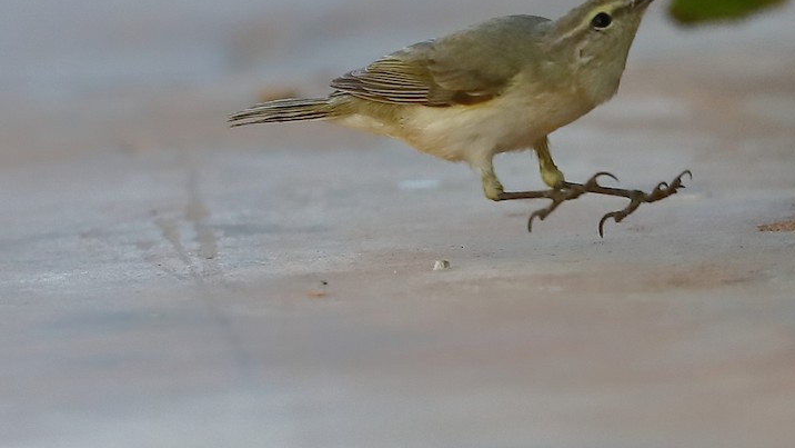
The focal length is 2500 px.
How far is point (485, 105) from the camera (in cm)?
60.5
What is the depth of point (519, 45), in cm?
61.1
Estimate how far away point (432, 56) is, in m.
0.621
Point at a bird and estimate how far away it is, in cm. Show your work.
Position in the image: (492, 93)
Edge pixels: (228, 118), (615, 86)
Span in pixels = √((615 - 228)² + (118 - 86)²) = 388 px
True span ≈ 9.5 cm
Depth = focal length × true span / span in pixels = 2500 × 9.5 / 388 = 61.2 cm
